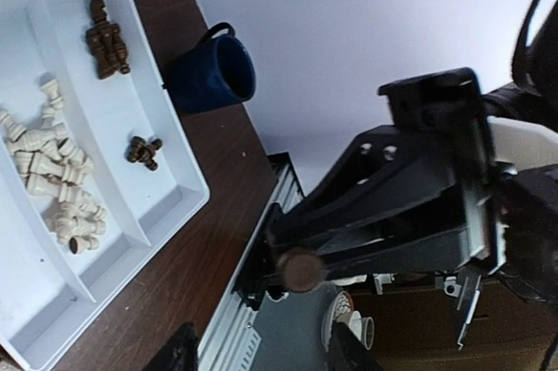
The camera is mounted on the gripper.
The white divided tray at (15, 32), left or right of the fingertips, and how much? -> left by 21.8 cm
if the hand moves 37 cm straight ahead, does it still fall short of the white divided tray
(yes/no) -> no
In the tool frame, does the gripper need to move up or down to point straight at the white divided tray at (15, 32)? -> up
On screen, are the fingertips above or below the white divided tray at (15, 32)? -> below
